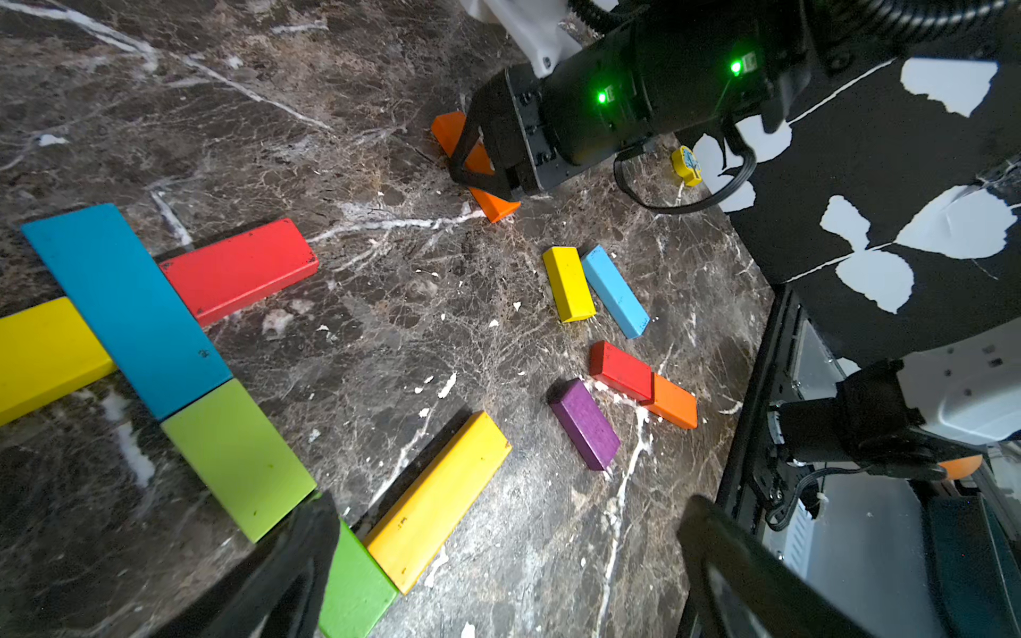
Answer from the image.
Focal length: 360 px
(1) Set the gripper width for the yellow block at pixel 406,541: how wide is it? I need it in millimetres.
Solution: 33mm.
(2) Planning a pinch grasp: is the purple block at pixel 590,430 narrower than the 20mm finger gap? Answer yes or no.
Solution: No.
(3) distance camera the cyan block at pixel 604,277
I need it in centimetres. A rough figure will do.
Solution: 33cm.
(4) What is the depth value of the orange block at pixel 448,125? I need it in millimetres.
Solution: 287mm.
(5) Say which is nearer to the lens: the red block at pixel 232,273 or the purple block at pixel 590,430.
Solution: The red block.
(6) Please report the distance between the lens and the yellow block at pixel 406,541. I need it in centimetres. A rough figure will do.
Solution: 18cm.
